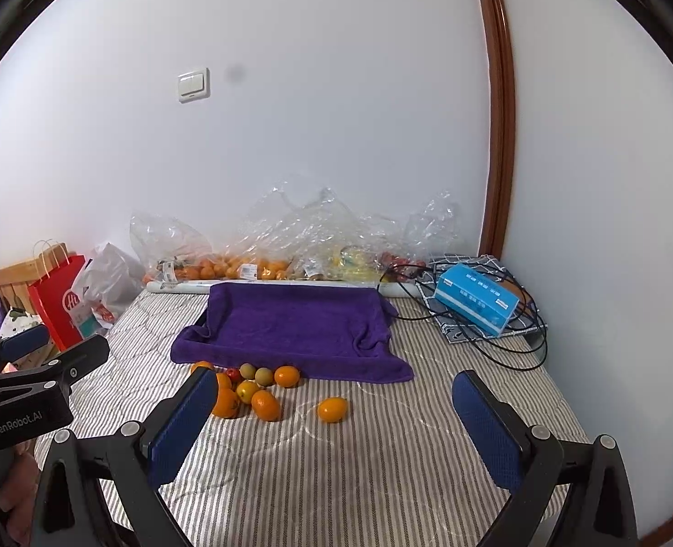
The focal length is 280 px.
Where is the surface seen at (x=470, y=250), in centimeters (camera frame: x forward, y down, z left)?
(76.1, -7.3, -39.3)

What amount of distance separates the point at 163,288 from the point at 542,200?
92.7cm

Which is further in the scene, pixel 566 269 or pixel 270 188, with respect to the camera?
pixel 270 188

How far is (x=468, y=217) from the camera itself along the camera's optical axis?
72.0cm

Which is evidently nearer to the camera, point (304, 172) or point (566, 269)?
point (566, 269)

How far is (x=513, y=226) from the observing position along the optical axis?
632 mm

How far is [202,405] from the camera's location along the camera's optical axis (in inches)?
3.56

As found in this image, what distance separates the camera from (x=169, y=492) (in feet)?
0.686

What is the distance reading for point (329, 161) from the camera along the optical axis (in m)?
0.651

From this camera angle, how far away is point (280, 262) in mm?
675

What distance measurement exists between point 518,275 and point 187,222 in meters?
0.901

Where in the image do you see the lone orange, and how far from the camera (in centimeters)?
(332, 410), 32.2 centimeters

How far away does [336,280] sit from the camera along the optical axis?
608 millimetres

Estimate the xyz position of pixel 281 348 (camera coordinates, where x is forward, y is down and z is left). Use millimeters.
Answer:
(453, 124, 93)

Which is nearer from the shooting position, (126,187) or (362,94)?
(362,94)

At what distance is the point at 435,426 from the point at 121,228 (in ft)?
3.149

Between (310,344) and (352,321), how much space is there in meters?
0.096

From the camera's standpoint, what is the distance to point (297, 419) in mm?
331
